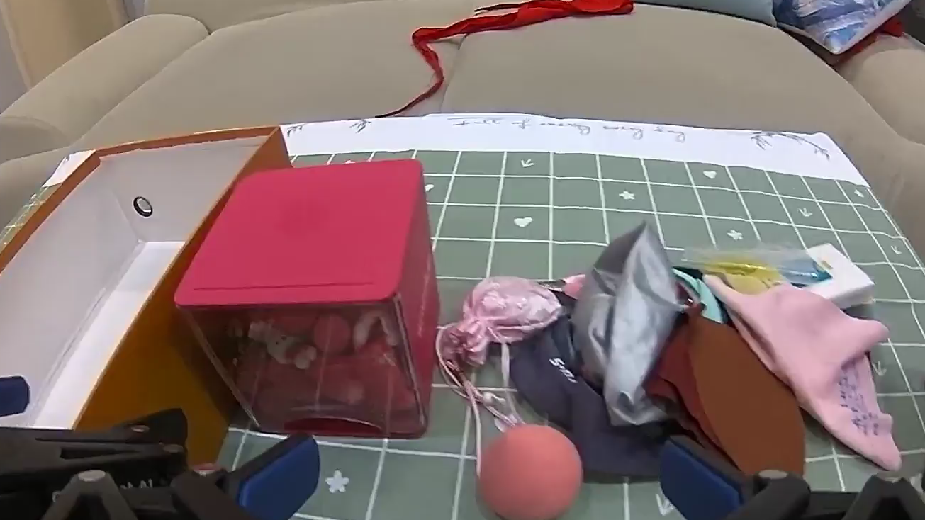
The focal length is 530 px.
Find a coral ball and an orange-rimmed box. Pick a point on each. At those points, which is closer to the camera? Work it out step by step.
Coral ball: at (529, 480), depth ≈ 24.0 cm
Orange-rimmed box: at (68, 307), depth ≈ 35.2 cm
Compare the depths: 24.0 < 35.2
Closer: coral ball
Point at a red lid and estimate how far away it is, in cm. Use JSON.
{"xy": [320, 234], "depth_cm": 25.2}
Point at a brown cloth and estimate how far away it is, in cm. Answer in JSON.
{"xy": [714, 381], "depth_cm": 26.7}
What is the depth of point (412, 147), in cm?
53.4
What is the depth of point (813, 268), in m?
0.321
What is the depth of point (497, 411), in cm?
30.9
